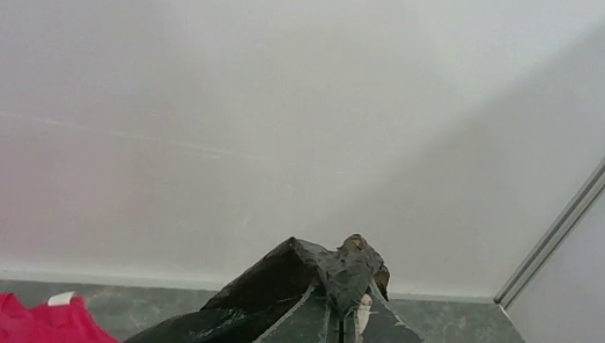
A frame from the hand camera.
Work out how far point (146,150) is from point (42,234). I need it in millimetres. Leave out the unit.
190

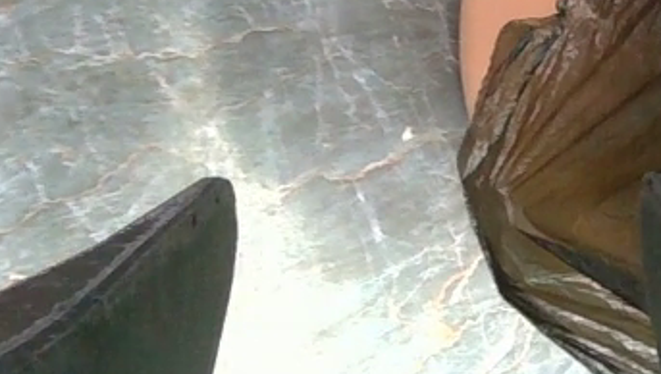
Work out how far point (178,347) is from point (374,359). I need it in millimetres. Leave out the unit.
188

